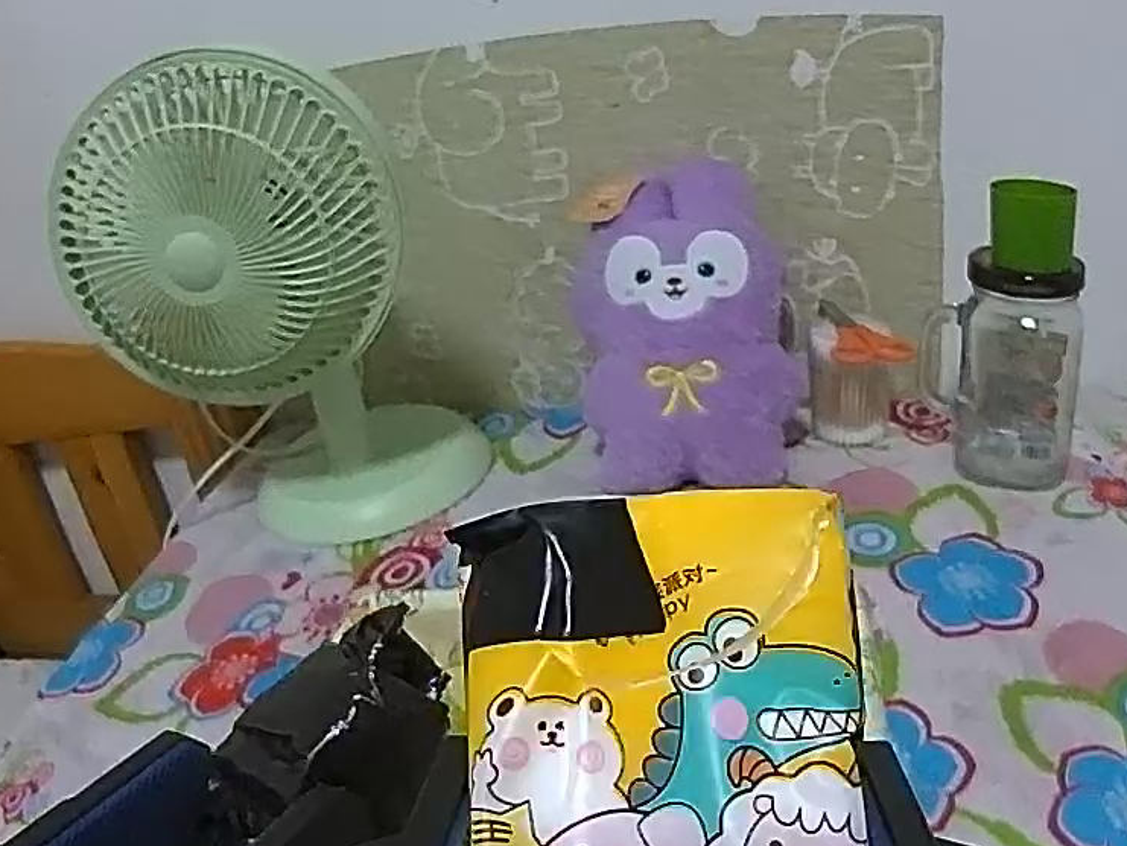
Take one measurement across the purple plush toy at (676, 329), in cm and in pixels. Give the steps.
True size ≈ 12.0 cm
Edges: (589, 342), (778, 316)
Size in the image = √((778 - 589)² + (342 - 316)²) = 191 px
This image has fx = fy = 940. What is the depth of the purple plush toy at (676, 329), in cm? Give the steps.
Depth = focal length · true size / size in the image = 940 · 12.0 / 191 = 59.1 cm
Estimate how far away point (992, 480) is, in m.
0.565
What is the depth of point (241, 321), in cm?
46.4
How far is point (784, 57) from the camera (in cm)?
57.0
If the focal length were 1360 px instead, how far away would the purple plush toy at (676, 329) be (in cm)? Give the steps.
Depth = focal length · true size / size in the image = 1360 · 12.0 / 191 = 85.4 cm
